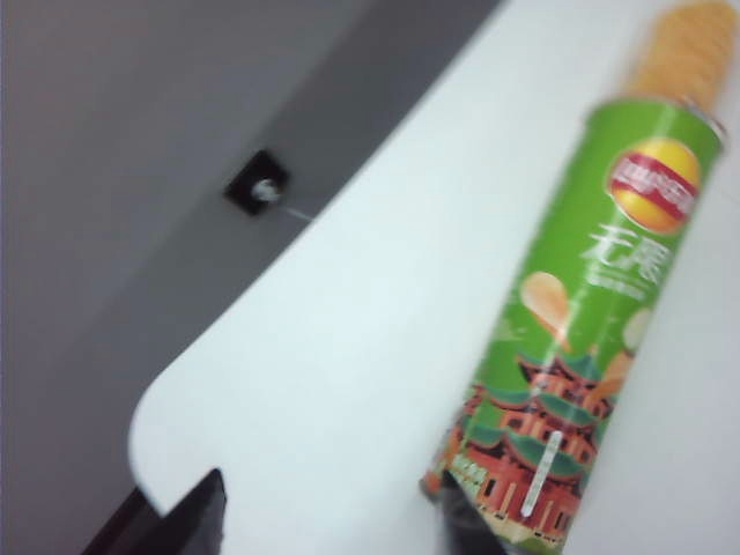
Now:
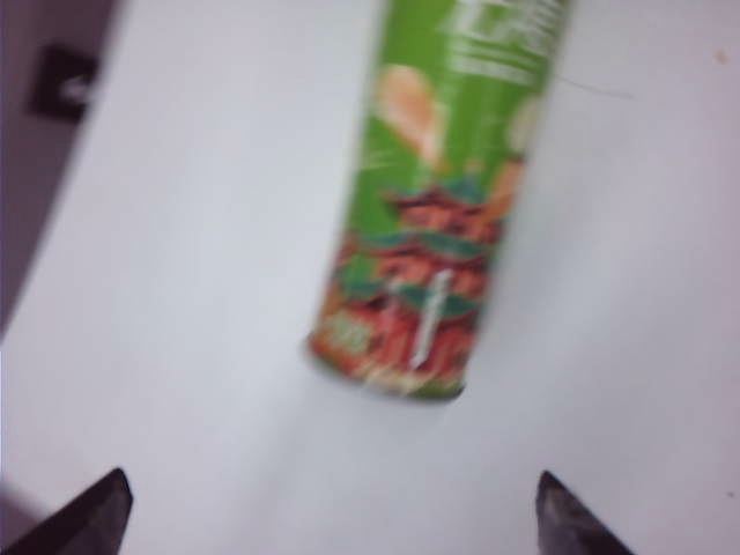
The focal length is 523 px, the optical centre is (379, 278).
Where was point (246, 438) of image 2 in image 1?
[404, 470]
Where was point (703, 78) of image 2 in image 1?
out of view
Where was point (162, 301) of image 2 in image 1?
[359, 330]
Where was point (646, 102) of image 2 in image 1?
out of view
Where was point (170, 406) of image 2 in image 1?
[338, 425]
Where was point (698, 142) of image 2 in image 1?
out of view
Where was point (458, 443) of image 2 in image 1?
[623, 516]
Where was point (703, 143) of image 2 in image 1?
out of view
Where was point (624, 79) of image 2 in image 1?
out of view
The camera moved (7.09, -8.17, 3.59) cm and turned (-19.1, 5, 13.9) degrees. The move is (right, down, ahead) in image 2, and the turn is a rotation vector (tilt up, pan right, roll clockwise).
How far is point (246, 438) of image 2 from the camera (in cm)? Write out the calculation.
Match in image 1: (404, 470)
Lens distortion: small
With the camera's turn undone = (404, 470) rotated by (19.1, -5, -13.9) degrees = (380, 284)
Disparity in y = 284 - 438 = -154 px
Pixels from centre = 284 - 278 = 6 px
Depth = (focal length × move down - pixels from centre × move ahead) / disparity = (523 × (-8.17) - 6 × 3.59) / (-154) = (-4272.91 - 21.54) / (-154) = -4294.45 / (-154) = 27.9 cm
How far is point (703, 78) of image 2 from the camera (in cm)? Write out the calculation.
Match in image 1: out of view, so can't triangulate
Depth ≈ 20.5 cm
